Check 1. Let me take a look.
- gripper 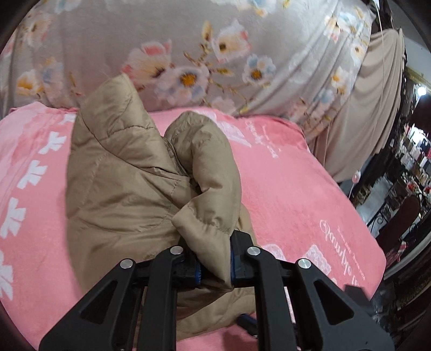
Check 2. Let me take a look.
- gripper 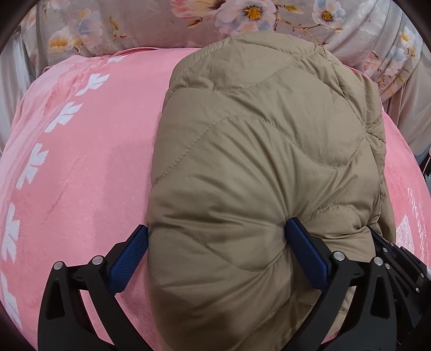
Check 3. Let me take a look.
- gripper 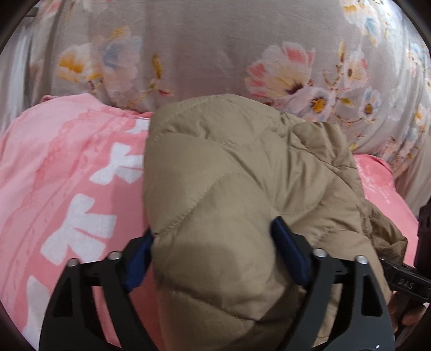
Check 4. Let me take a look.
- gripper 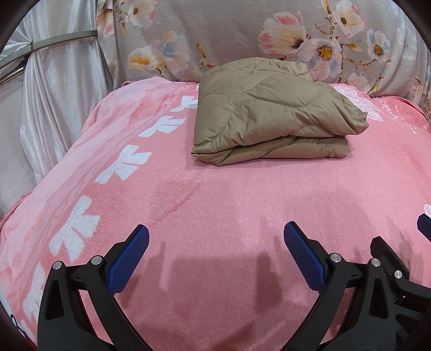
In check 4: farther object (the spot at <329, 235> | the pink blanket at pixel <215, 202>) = pink blanket at pixel <215, 202>
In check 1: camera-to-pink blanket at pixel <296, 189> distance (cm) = 49
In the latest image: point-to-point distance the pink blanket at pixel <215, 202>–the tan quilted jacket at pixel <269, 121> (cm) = 11
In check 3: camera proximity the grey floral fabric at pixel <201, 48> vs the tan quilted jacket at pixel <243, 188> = tan quilted jacket
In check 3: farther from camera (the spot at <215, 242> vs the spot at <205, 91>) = spot at <205, 91>
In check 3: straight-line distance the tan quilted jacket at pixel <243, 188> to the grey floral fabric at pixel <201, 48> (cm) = 35
